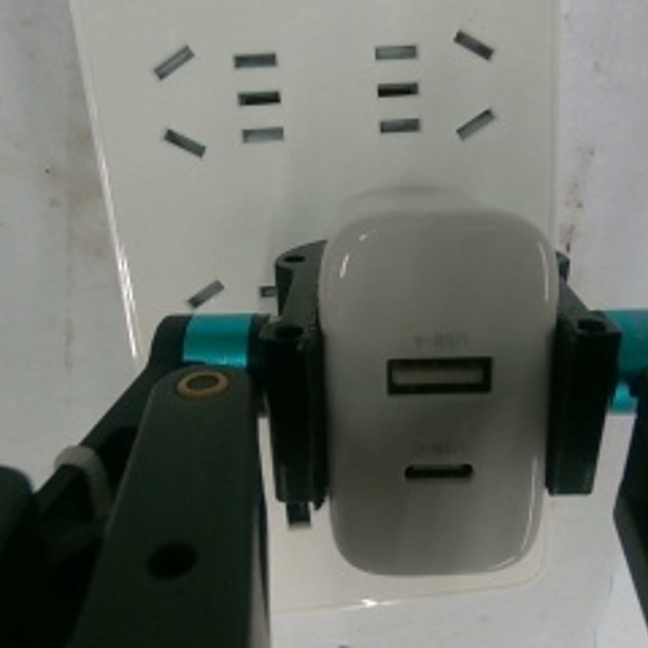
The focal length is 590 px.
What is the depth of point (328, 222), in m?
0.112
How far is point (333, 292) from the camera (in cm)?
8.0
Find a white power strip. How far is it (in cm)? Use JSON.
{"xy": [311, 122], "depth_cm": 10.7}
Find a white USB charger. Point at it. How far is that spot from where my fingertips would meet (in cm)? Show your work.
Where the fingertips would meet: pixel (415, 357), depth ≈ 11.2 cm
White USB charger: pixel (433, 406), depth ≈ 8.3 cm
Ahead = object depth − fingertip depth = 8.3 − 11.2 = -2.9 cm
Right of the fingertips ≈ 0.0 cm
Down from the fingertips ≈ 0.5 cm
Total distance = √(ahead² + right² + down²) = √((-2.9)² + 0.0² + 0.5²) = 2.9 cm
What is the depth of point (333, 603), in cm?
13.4
